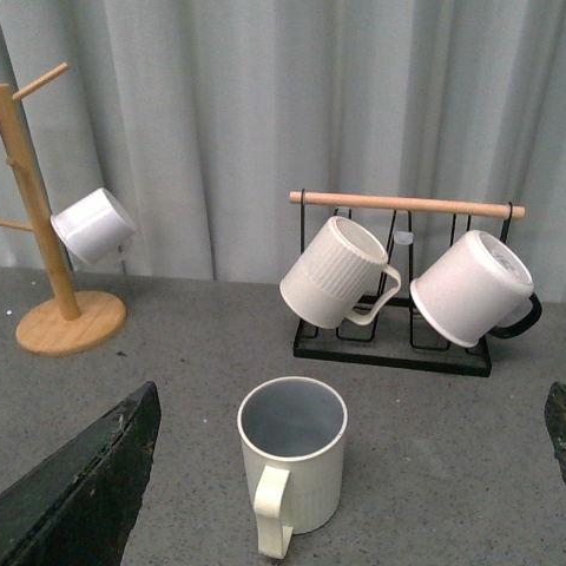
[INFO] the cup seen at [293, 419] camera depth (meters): 0.386
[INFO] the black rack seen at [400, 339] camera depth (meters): 0.579
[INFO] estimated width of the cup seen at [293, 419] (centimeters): 6.8
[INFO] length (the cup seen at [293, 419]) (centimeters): 12.0
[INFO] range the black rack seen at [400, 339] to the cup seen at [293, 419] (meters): 0.236
